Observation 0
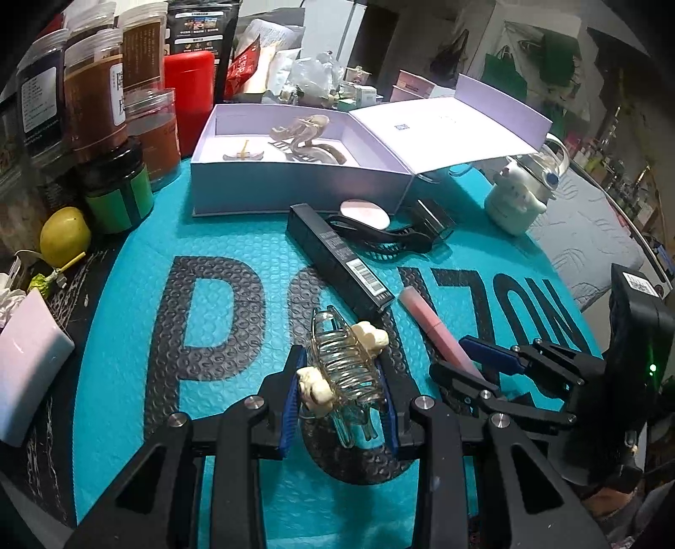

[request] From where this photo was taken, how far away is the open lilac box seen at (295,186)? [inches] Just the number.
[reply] 8.9
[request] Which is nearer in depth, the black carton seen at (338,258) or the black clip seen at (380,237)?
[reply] black carton
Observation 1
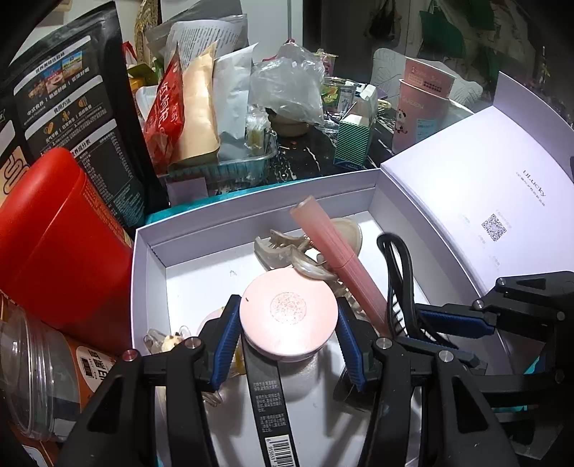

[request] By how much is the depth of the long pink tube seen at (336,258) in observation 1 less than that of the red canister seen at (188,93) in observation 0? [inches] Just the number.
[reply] 4.1
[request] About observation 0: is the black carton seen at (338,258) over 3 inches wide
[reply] No
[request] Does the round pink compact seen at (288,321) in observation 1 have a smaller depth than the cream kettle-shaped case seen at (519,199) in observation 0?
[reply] Yes
